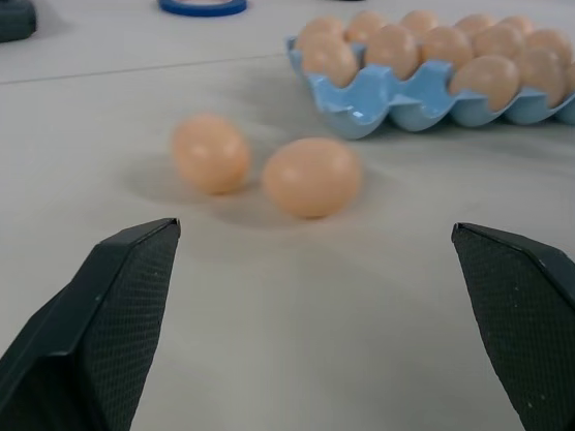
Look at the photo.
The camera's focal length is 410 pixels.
Query: What's the range from the camera to the surface at (x=132, y=268)?
(a) 1.6 in
(b) 2.9 in
Result: (b)
Query: Distance from camera: which is greater, the surface at (x=325, y=71) or the surface at (x=308, y=187)?
(a) the surface at (x=308, y=187)
(b) the surface at (x=325, y=71)
Result: (b)
Query: The surface at (x=135, y=397) — depth?
(a) 3.0 in
(b) 1.7 in
Result: (a)
Query: Which of the surface at (x=532, y=65) or the surface at (x=526, y=343) is the shorter distance from the camera?
(a) the surface at (x=532, y=65)
(b) the surface at (x=526, y=343)
Result: (b)
Query: Along the viewing direction, how far away is the surface at (x=515, y=31)?
(a) 12.3 in
(b) 24.1 in
Result: (a)
Query: I want to know how far the surface at (x=135, y=397) is from the surface at (x=526, y=343).
(a) 4.5 in
(b) 2.8 in
Result: (b)
Query: I'm wondering how far the surface at (x=308, y=187) is from the surface at (x=532, y=65).
(a) 15.4 in
(b) 28.8 in
(c) 4.4 in
(d) 8.3 in
Result: (d)
